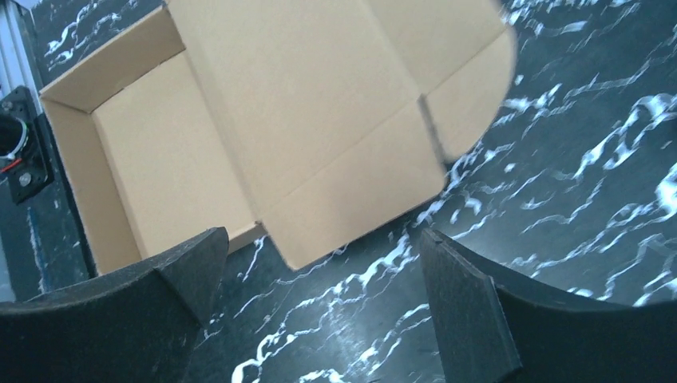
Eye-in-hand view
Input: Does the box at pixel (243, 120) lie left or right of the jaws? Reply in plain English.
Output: In the photo, the box at pixel (243, 120) is found to the left of the gripper.
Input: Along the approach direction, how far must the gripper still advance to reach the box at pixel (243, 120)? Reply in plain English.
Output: The approach-axis offset between the TCP and the box at pixel (243, 120) is 6.5 in.
